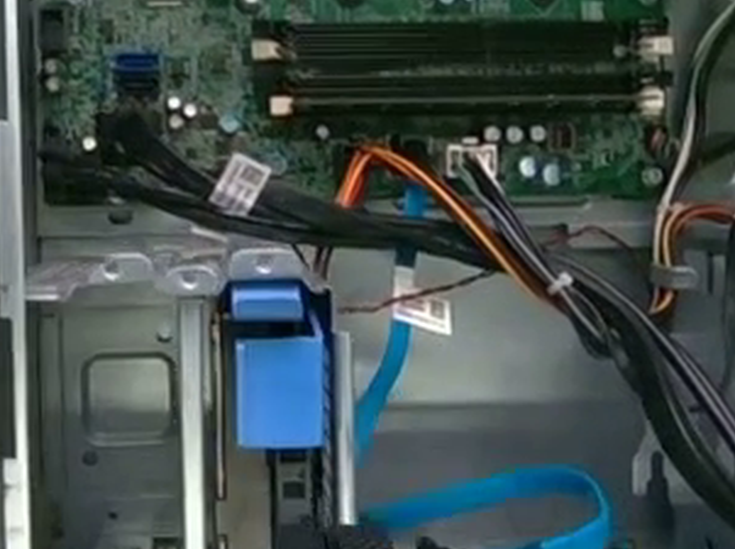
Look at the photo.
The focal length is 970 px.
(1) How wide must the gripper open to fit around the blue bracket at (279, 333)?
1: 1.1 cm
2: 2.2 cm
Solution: 2
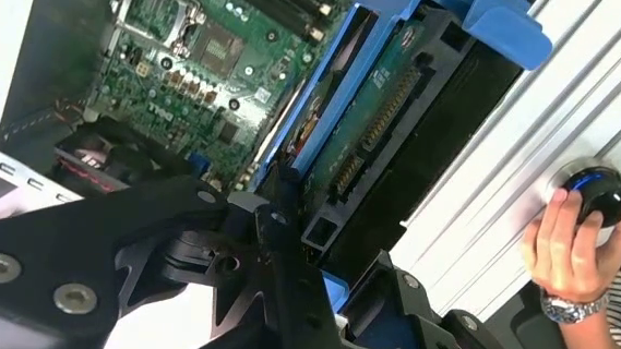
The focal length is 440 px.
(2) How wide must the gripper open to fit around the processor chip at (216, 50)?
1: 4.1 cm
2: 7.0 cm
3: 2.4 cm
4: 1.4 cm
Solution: 1
